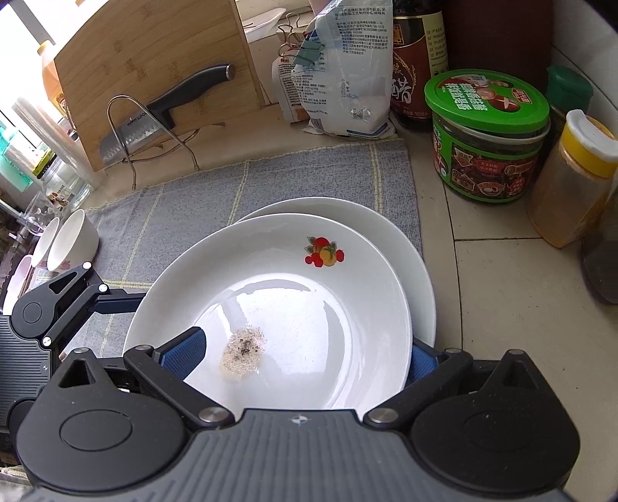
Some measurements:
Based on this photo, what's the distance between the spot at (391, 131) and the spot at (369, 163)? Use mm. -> Approximately 44 millimeters.
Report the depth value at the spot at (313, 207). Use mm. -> Approximately 178 millimeters.
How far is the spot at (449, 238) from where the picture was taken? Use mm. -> Approximately 195 millimeters.
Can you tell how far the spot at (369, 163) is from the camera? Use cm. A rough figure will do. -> Approximately 25 centimeters.
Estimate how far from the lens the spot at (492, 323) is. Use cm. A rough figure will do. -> Approximately 16 centimeters.
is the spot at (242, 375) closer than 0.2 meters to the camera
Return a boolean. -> True
